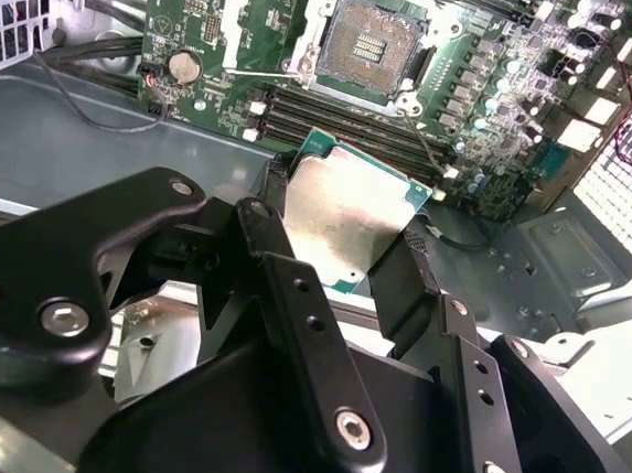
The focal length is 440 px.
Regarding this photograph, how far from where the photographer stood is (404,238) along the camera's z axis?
152 mm

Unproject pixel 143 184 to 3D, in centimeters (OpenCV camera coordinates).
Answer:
(-4.0, -1.2, 10.0)

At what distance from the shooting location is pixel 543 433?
0.324ft

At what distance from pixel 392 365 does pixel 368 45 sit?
0.244 m

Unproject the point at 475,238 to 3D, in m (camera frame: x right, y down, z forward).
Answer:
(0.119, 0.002, 0.327)

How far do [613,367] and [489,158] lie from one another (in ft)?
0.534

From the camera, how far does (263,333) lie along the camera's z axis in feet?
0.275

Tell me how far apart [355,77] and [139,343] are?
1.088 ft

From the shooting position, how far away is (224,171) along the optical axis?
0.946ft

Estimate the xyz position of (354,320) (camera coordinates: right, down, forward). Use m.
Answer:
(0.019, 0.042, 0.221)

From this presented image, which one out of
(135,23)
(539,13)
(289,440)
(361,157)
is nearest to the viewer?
(289,440)

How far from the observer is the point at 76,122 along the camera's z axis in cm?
27.3

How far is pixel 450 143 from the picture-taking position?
12.76 inches

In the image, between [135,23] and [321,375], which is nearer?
[321,375]

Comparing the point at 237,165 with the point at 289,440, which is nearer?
the point at 289,440

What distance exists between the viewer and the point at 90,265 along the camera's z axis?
0.240 ft

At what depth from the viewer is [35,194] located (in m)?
0.210

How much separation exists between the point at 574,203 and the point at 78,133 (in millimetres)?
328

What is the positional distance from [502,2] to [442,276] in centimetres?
17.3

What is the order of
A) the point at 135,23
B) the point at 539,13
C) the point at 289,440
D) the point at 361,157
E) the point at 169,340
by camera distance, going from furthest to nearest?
the point at 169,340
the point at 135,23
the point at 539,13
the point at 361,157
the point at 289,440

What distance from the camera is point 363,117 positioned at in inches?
12.26

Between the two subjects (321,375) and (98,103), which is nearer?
(321,375)
